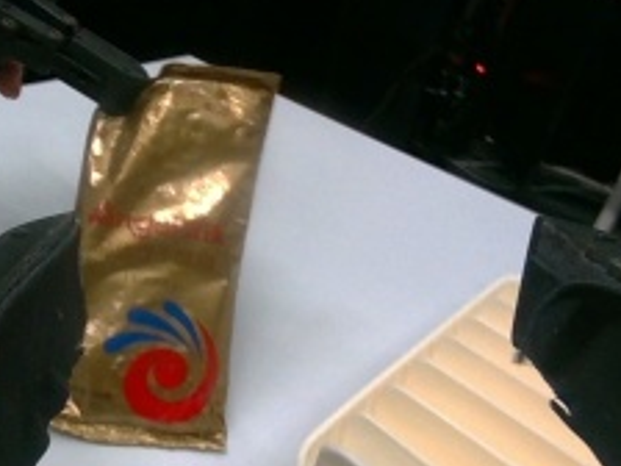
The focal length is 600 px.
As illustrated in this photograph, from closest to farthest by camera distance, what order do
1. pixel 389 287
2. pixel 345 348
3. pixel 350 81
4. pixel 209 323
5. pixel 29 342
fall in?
1. pixel 29 342
2. pixel 209 323
3. pixel 345 348
4. pixel 389 287
5. pixel 350 81

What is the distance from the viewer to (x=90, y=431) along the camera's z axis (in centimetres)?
28.3

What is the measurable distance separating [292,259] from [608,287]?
0.364 metres

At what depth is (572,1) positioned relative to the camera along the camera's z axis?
2.025 m

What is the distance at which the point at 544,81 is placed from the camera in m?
2.131

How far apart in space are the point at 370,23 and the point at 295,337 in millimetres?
1448

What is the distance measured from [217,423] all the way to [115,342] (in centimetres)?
6.5

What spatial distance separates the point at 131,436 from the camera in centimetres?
28.6

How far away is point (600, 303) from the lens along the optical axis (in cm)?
8.6

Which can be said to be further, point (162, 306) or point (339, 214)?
point (339, 214)

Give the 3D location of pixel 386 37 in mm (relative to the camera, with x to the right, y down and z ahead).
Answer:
(202, -534, 1670)

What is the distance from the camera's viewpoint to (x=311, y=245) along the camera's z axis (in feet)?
1.523

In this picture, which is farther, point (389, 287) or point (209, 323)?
point (389, 287)

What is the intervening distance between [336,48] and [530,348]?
67.14 inches

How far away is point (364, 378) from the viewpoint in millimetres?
356

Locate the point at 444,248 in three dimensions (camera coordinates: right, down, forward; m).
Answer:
(0.105, 0.012, 0.497)

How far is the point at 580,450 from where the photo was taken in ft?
0.851

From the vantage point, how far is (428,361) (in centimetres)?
28.9

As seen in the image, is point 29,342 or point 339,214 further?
point 339,214

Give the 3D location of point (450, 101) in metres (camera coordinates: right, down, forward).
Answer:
(0.451, -0.433, 2.035)

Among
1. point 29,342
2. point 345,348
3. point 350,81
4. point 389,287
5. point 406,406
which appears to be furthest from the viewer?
point 350,81

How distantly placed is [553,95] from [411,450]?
2105 mm

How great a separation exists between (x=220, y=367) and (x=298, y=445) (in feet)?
0.190
